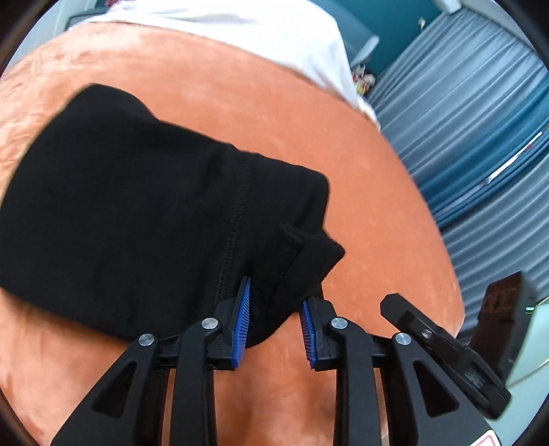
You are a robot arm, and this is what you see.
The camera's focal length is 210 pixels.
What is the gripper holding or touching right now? The gripper is pinching the edge of a piece of black cloth.
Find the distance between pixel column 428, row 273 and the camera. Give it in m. About 0.496 m.
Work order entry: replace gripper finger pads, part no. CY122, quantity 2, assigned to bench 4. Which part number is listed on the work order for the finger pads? The part number listed is CY122.
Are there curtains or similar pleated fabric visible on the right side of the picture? Yes, grey-blue pleated fabric hangs on the right side.
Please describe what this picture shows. A black gripper with blue parts on its fingers is pinching a dark piece of cloth on an orange-covered bed, with white fabric at the back and grey-blue drapes to the right.
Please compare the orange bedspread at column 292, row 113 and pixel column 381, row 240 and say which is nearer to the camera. Pixel column 381, row 240.
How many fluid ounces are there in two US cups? 16 fluid ounces
